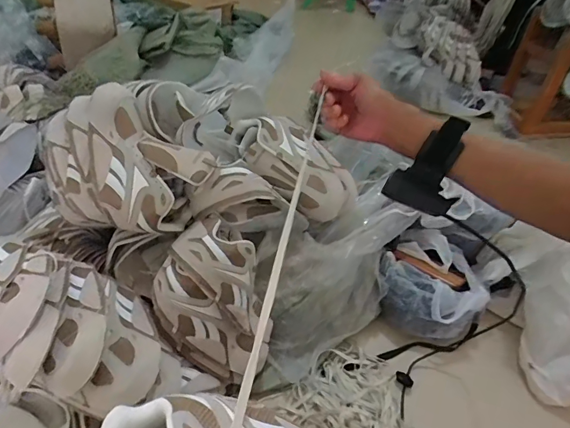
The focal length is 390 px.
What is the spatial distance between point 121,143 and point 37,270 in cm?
22.4

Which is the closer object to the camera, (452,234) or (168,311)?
(168,311)

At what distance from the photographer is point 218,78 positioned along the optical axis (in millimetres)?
1414

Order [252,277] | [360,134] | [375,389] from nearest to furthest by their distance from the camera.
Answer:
[360,134], [252,277], [375,389]

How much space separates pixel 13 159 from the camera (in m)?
0.885

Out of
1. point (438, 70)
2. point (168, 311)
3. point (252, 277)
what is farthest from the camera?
point (438, 70)

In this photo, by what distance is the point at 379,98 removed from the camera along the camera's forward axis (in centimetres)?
42.7

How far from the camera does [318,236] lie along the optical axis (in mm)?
872

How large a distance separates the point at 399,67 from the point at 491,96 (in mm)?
377

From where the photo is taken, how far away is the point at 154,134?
28.75 inches

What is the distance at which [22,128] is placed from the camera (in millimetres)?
872

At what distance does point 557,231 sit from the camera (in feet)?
1.179

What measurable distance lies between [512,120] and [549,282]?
1076 millimetres

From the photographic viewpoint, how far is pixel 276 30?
1691 millimetres

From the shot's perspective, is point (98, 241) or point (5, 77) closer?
point (98, 241)

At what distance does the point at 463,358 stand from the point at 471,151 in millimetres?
574

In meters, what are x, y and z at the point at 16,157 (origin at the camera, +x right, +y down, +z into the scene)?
(-0.610, -0.129, 0.886)

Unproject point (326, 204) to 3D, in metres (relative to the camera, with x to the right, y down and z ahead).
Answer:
(0.084, -0.019, 0.779)

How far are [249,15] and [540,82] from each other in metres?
1.405

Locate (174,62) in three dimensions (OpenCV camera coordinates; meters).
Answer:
(-0.371, -0.508, 1.308)

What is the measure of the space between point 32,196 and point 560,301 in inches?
42.58

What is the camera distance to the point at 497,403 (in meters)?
0.823

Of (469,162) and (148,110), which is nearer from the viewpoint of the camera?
(469,162)
